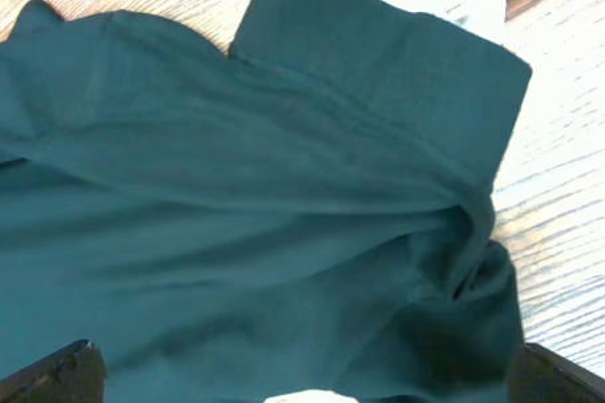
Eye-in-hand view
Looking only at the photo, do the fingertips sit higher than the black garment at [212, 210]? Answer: no
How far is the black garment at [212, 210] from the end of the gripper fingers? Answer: about 215 mm
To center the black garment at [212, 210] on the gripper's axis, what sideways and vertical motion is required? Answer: left by 65 mm; down by 55 mm
